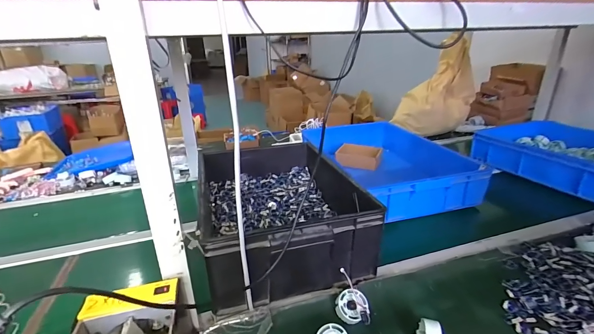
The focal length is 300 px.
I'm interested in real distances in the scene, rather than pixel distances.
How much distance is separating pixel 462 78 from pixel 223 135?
1.252 metres

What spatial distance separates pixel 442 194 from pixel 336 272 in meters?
0.480

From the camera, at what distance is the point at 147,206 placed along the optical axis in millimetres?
425

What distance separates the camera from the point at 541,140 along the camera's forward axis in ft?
4.558

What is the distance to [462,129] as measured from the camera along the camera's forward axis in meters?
1.915

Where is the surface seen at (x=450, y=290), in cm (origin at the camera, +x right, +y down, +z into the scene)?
(31.3, 25.2, 61.4)

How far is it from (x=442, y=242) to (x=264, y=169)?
1.079 m

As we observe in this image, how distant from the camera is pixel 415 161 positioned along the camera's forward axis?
4.114 ft

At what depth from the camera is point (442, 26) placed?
1.607 ft

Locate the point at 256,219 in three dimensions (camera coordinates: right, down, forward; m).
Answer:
(-0.106, 0.136, 0.788)

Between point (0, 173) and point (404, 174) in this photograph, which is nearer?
point (404, 174)

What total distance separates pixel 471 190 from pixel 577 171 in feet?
1.868

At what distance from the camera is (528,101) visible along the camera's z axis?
1621 millimetres

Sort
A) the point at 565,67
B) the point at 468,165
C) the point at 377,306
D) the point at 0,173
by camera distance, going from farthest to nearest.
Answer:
the point at 565,67, the point at 0,173, the point at 468,165, the point at 377,306

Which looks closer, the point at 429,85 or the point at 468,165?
the point at 468,165

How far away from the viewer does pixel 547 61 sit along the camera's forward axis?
1522 mm

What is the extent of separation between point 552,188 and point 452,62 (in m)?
0.721

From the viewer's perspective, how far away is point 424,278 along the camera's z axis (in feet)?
2.118

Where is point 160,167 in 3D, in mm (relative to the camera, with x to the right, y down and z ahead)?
(-187, 0, 411)

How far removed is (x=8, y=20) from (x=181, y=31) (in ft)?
0.606

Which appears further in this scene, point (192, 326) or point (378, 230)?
point (378, 230)

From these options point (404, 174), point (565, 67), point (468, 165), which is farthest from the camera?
point (565, 67)

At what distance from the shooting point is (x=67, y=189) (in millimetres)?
1128
